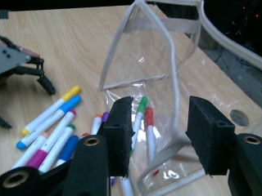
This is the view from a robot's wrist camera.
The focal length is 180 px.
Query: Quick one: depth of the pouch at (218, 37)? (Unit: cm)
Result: Its depth is about 23.7 centimetres.
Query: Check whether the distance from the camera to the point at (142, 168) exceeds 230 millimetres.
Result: Yes.
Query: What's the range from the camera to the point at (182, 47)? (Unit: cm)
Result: 55.1 centimetres, roughly.
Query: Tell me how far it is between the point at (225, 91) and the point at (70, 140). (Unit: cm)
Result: The distance is about 39.8 centimetres.
